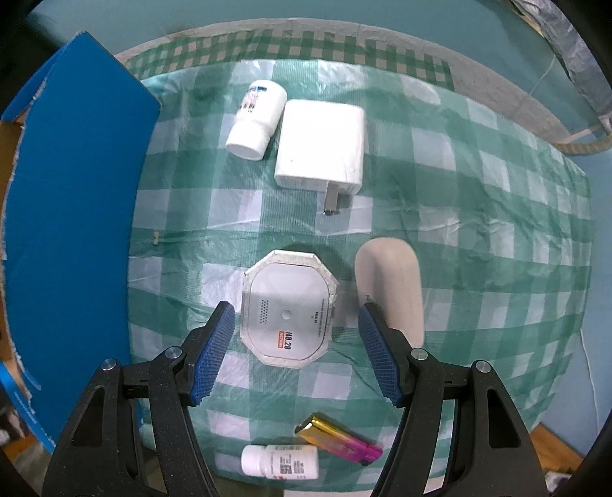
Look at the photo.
camera depth of point (333, 371) - 0.140 metres
range point (333, 371) to point (281, 252) - 0.087 metres
depth offset point (375, 201) relative to point (406, 353) - 0.064 metres
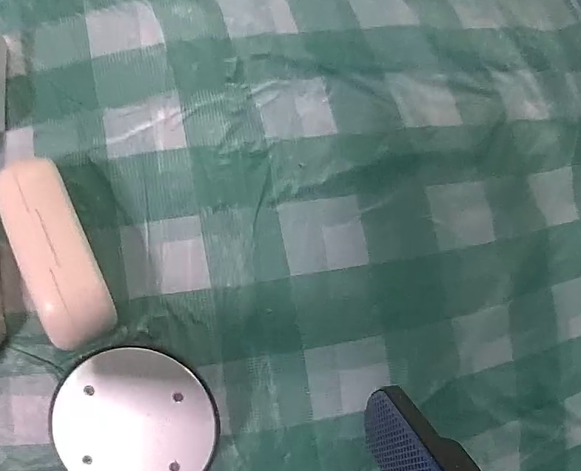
camera depth of point (244, 337) - 0.175 metres
range point (244, 337) to point (468, 139) - 0.143 metres
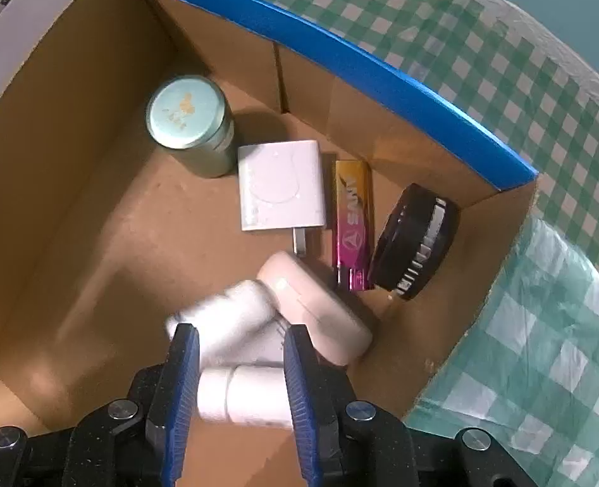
camera depth of point (111, 352) - 0.232 metres
range point (152, 197) to point (508, 140) - 0.587 metres
